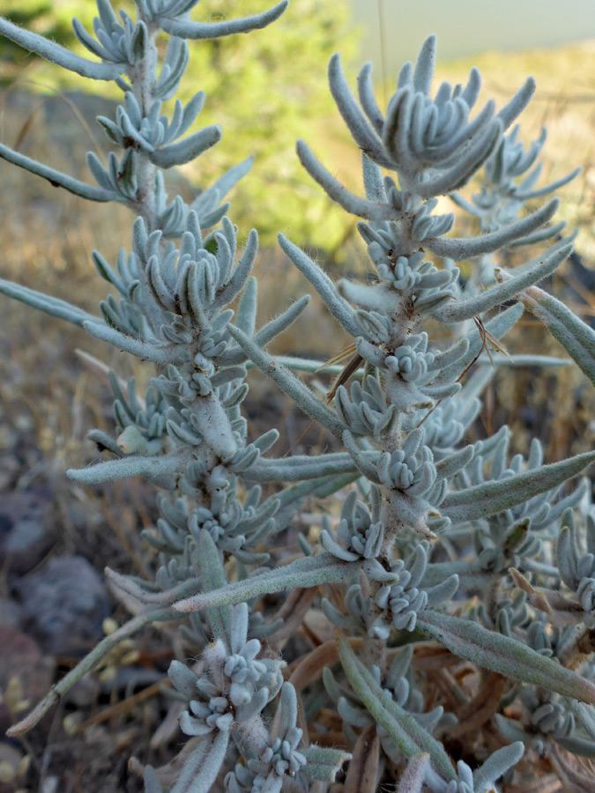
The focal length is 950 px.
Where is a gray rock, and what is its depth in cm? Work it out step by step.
Pixel: (64, 605)
Edges: (61, 556), (68, 655)
Size in pixels = √((68 - 61)² + (655 - 556)²) = 99 px
True size ≈ 4.5 cm
Depth = focal length · true size / size in pixels = 950 · 4.5 / 99 = 43.2 cm
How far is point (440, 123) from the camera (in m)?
0.26
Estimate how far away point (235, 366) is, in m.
0.30
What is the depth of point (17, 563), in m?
0.46
